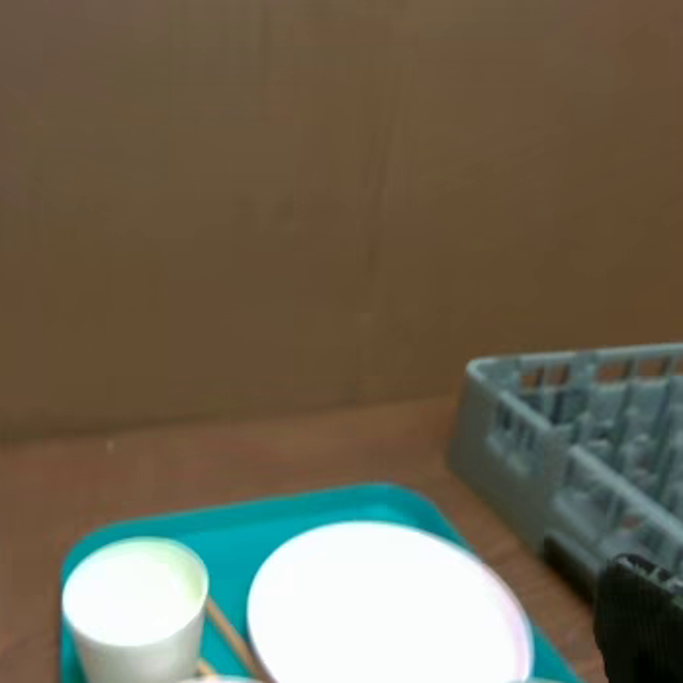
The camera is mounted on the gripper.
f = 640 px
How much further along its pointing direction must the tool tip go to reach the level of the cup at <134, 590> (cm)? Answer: Roughly 19.6 cm ahead of the tips.
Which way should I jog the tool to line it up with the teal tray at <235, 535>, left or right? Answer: Left, judging by the image.
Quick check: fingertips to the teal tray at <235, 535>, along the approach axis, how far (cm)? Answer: I'd say 33.2 cm.
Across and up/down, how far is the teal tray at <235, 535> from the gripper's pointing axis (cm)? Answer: Shift 5.0 cm to the left and 29.0 cm down.
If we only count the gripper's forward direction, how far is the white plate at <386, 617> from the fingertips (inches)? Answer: The white plate at <386, 617> is 9.7 in ahead.
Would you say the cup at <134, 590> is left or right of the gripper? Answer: Pretty sure it's left.
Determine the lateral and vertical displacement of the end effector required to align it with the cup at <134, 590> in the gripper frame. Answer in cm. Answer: The sideways and vertical offset from the gripper's axis to the cup at <134, 590> is 9.2 cm to the left and 20.9 cm down.
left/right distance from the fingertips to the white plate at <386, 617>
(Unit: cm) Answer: 6.3 cm to the right, approximately.
